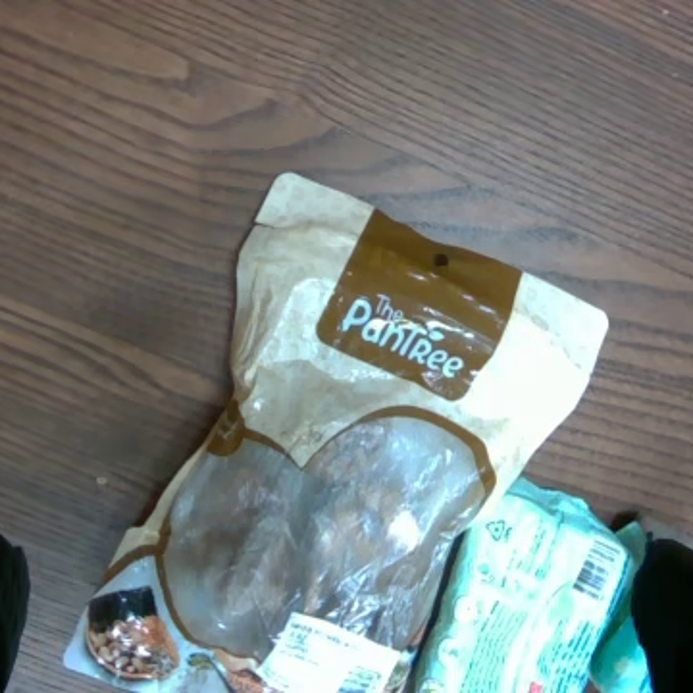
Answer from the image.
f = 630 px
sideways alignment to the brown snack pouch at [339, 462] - 0.8 cm right.
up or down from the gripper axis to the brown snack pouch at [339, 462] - Down.
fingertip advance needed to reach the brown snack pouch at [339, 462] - 12.8 cm.
